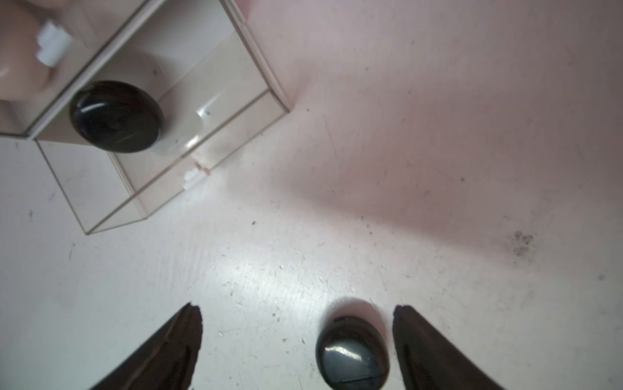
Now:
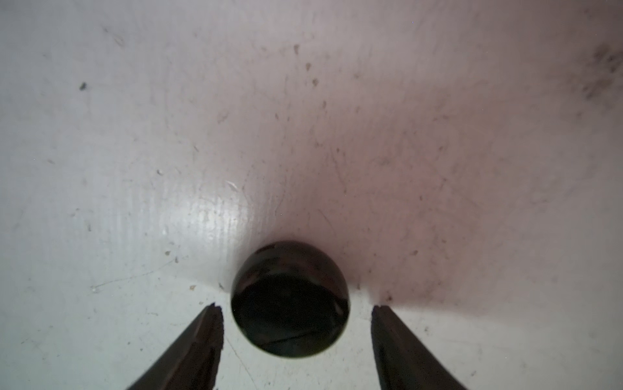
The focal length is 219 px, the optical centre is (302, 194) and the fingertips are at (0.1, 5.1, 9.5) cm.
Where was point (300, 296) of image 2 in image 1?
[359, 353]
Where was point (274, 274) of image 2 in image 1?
[343, 337]
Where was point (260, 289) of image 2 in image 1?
[335, 345]
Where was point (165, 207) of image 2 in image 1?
[279, 287]
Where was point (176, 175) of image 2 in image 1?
[290, 270]
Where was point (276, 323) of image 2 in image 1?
[344, 370]
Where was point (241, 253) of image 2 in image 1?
[320, 321]
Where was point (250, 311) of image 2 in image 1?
[327, 359]
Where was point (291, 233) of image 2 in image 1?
[352, 311]
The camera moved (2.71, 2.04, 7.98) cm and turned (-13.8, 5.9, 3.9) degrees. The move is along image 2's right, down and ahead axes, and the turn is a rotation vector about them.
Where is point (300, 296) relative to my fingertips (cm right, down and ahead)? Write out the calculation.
Match in image 1: (359, 353)
Lens distortion: small
Corrected for the turn = (359, 353) rotated by (13.8, -5.9, -3.9) degrees = (337, 278)
Shift in x = 337 - 300 = 37 px
Pixels from centre = 337 - 302 = 35 px
Depth = (focal length * move right - pixels from centre * move ahead) / shift = (219 * 2.71 - 35 * 7.98) / 37 = (593.49 - 279.3) / 37 = 314.19 / 37 = 8.5 cm
Right of the camera: about 0.0 cm
Down from the camera: about 3.7 cm
Offset = (right, down, depth) - fingertips = (0.0, 3.7, 8.5) - (0.1, 5.1, 9.5) = (-0.1, -1.4, -1.0) cm
Between the fingers? maybe
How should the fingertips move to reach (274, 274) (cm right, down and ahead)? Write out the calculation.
Match in image 1: (343, 337)
Lens distortion: small
Corrected for the turn = (343, 337) rotated by (13.8, -5.9, -3.9) degrees = (323, 268)
Shift in x = 323 - 274 = 49 px
Pixels from centre = 323 - 302 = 21 px
Depth = (focal length * move right - pixels from centre * move ahead) / shift = (219 * 2.71 - 21 * 7.98) / 49 = (593.49 - 167.58) / 49 = 425.91 / 49 = 8.7 cm
Right of the camera: about -1.1 cm
Down from the camera: about 3.0 cm
Offset = (right, down, depth) - fingertips = (-1.1, 3.0, 8.7) - (0.1, 5.1, 9.5) = (-1.2, -2.1, -0.8) cm
Between the fingers? no
